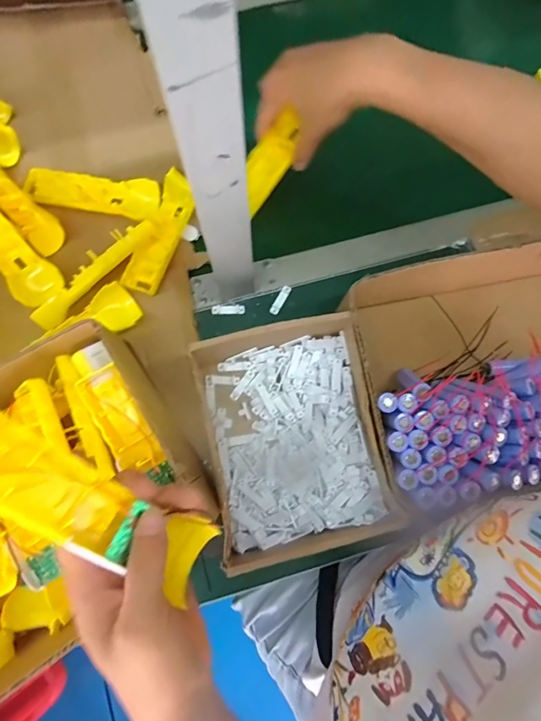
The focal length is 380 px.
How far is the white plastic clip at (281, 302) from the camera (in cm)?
45.6
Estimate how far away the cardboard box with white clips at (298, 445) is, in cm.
38.3
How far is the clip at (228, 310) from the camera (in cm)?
45.0
